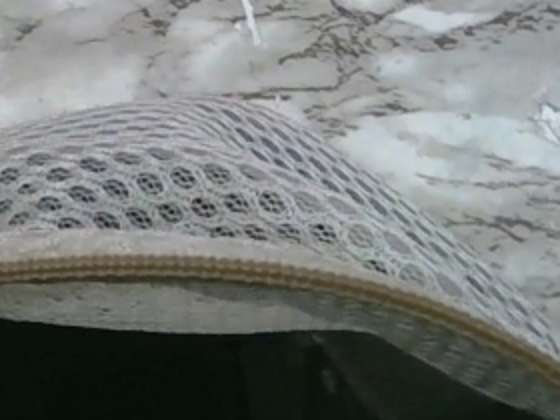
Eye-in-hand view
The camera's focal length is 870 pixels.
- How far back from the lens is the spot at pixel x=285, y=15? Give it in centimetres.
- Relative to the camera, the spot at pixel x=285, y=15 sits at a depth of 21.4 centimetres.
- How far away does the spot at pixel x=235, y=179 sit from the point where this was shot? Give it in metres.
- Seen from the camera, the spot at pixel x=235, y=179 lies at a depth of 0.123 metres.
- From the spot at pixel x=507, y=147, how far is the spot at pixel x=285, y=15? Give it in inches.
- The distance of the spot at pixel x=507, y=147 from the spot at pixel x=285, y=15 is about 2.4 inches.
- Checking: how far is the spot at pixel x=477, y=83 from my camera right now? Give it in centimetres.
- The distance between the lens and the spot at pixel x=477, y=83 is 21.3 centimetres.
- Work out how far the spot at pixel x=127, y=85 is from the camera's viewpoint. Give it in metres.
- The spot at pixel x=127, y=85 has a depth from the camera of 0.214 metres.
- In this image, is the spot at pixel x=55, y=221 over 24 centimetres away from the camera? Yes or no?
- no
